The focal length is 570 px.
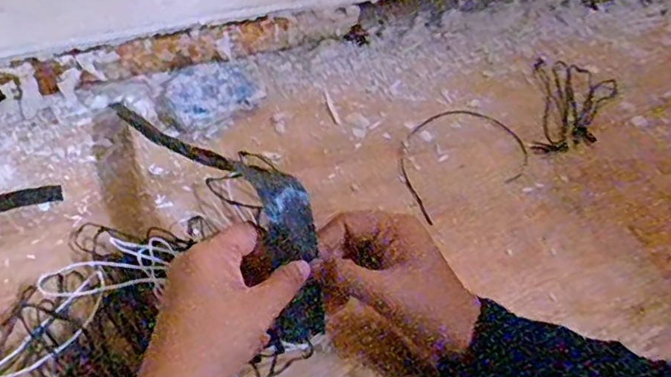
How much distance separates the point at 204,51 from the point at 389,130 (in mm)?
200

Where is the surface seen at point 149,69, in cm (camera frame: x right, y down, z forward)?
(-18.5, -11.9, 55.0)

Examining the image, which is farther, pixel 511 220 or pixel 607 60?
pixel 607 60

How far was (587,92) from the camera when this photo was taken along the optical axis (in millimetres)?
636

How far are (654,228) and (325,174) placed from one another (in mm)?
289

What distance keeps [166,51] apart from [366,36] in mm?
230

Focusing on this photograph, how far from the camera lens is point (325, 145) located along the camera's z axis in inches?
20.95

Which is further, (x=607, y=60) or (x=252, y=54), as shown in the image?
(x=607, y=60)

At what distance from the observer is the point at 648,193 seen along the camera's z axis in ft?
1.822

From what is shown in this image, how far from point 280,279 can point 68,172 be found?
0.774 feet

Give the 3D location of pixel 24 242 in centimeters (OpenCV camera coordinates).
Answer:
(-24.0, 4.2, 42.4)

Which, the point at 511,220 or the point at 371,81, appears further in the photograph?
the point at 371,81

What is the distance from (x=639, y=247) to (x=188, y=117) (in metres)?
0.403

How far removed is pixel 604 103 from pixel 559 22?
14.6 centimetres

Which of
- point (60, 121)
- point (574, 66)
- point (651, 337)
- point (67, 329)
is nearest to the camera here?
point (67, 329)

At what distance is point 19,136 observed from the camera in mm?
486

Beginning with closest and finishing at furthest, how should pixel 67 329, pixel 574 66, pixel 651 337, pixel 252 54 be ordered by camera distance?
1. pixel 67 329
2. pixel 651 337
3. pixel 252 54
4. pixel 574 66

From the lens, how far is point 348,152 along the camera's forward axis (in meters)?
0.531

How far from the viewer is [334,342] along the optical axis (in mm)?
402

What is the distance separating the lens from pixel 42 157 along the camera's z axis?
18.77 inches

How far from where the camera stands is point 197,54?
1.838 ft

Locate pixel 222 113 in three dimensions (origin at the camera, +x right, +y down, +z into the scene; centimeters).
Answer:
(-10.6, -7.0, 52.2)

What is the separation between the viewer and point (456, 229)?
0.491 m
